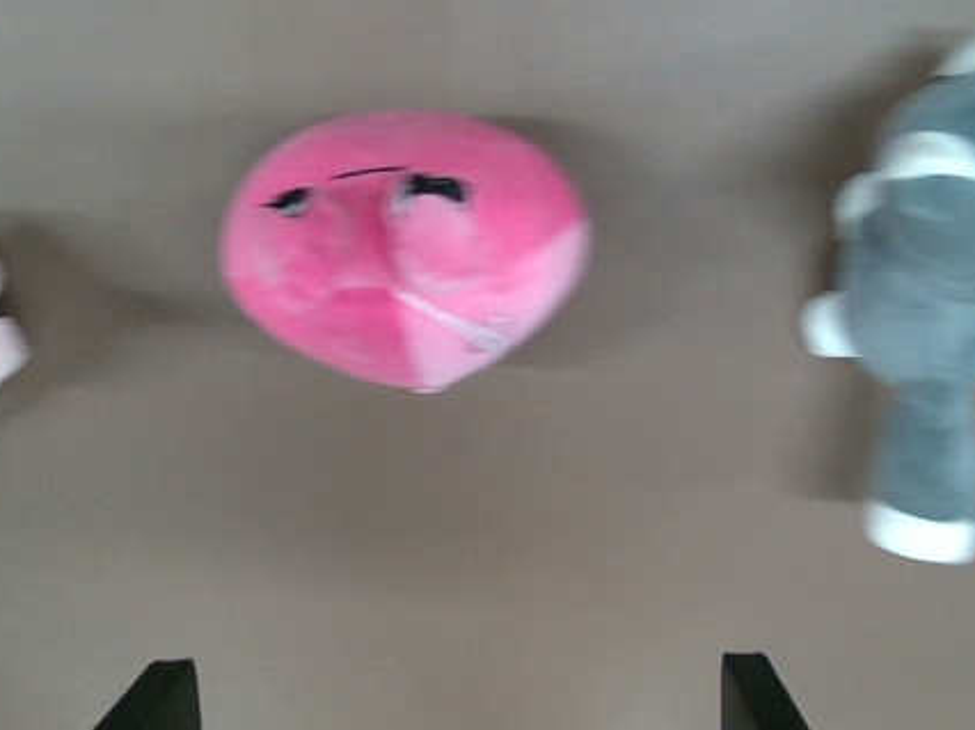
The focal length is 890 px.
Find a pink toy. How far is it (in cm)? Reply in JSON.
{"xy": [401, 243], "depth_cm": 36.9}
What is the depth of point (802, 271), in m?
0.535
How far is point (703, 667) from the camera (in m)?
0.630
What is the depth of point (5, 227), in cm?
58.0
